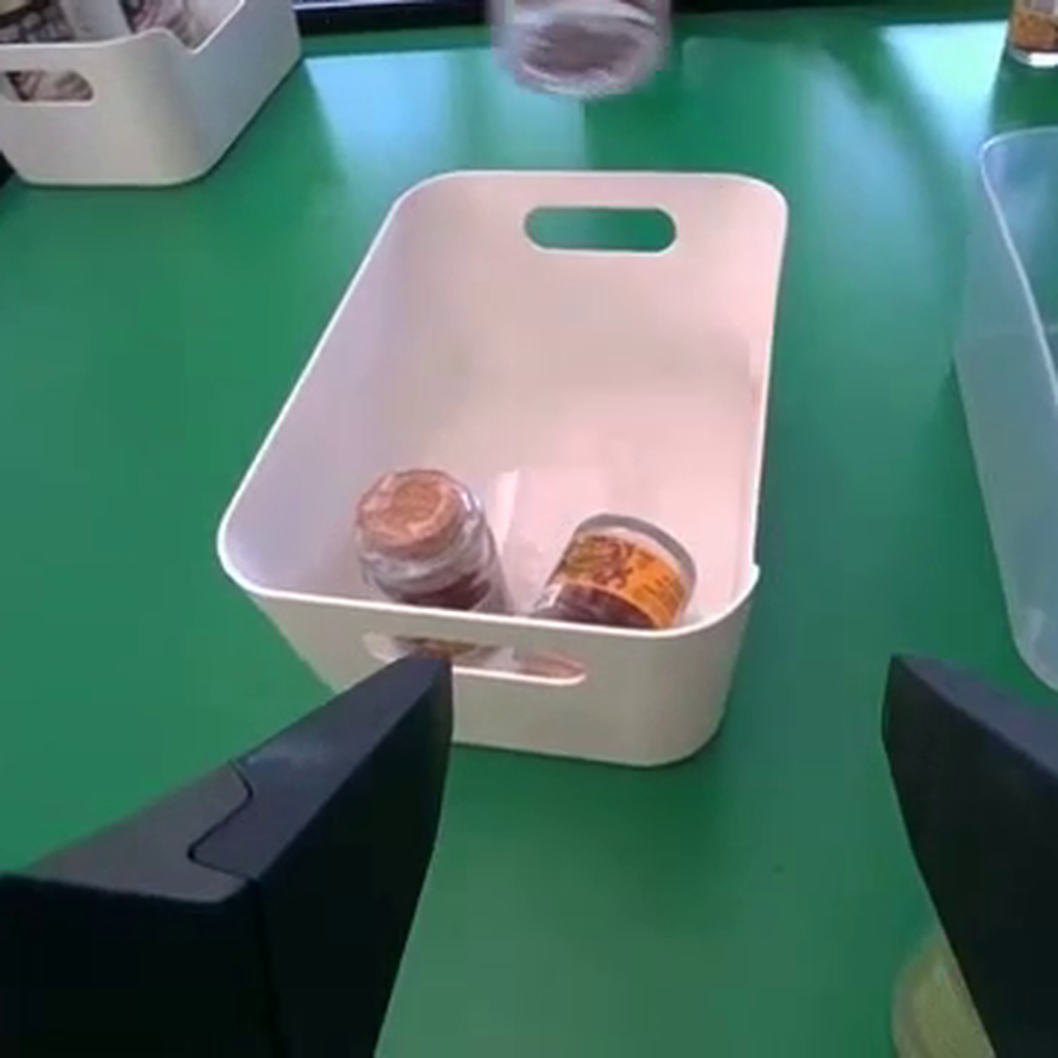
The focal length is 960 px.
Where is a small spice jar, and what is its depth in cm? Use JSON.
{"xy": [624, 577], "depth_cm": 26.8}
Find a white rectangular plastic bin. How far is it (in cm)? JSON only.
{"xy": [539, 368], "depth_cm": 39.4}
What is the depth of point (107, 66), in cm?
47.6
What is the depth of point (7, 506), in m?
0.38
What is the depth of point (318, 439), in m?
0.28
